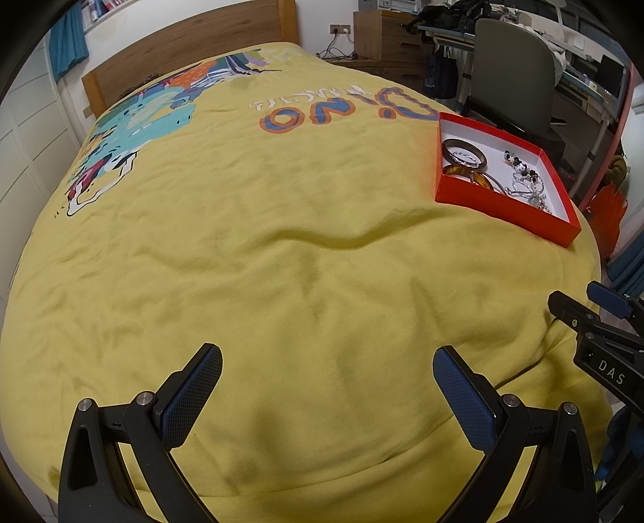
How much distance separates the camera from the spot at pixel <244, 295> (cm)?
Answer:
about 18.6cm
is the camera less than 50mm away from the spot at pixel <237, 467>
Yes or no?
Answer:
no
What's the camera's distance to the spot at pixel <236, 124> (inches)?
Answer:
about 14.9in
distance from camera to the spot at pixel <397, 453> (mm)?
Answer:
about 133mm
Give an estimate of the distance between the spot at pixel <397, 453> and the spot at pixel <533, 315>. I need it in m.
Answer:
about 0.152m
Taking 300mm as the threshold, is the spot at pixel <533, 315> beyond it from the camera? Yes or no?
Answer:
no
